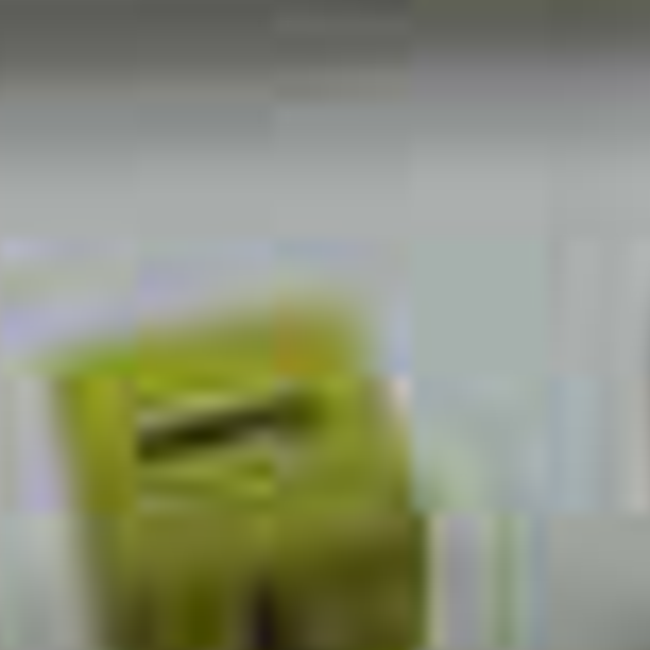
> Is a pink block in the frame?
No
